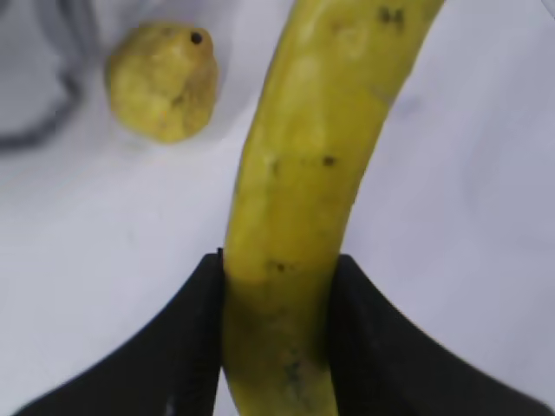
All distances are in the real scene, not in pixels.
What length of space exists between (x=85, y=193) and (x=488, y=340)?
0.35 metres

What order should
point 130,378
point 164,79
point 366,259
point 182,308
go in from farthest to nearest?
point 366,259, point 164,79, point 182,308, point 130,378

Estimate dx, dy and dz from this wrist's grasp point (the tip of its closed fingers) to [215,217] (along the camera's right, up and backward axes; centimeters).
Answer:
(-4.6, 0.6, -19.4)

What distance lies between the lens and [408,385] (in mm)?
62

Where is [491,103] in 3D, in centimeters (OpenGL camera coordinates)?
(18.2, 7.6, -36.9)

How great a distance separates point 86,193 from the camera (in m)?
0.29

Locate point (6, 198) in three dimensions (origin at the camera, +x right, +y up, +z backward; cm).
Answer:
(-17.9, -0.4, -28.1)

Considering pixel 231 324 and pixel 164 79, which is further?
pixel 164 79

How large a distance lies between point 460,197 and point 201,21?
25.3 cm

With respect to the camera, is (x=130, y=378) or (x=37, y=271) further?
(x=37, y=271)

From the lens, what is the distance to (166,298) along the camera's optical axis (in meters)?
0.31

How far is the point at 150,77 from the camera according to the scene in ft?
0.82

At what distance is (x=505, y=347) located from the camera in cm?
38.1

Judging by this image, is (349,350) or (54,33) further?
(54,33)

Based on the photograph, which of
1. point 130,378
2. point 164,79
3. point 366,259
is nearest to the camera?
point 130,378

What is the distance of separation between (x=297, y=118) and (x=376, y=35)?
22 mm

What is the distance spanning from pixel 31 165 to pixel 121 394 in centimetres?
26.9

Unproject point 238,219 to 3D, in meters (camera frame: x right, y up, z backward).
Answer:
(-0.009, -0.006, -0.096)

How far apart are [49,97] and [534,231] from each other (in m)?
0.41

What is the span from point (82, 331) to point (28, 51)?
19.0cm

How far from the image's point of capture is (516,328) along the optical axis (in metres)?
0.38

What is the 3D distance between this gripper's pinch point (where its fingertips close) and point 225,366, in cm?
2.7

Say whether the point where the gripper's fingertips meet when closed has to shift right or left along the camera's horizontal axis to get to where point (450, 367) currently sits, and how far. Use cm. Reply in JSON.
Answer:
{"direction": "right", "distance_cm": 2.8}

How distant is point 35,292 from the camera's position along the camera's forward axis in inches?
11.37

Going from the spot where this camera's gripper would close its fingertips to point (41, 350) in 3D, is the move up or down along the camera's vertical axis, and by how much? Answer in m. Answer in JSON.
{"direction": "down", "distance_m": 0.082}

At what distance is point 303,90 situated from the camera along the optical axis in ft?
0.28

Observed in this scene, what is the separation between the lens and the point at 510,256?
14.95 inches
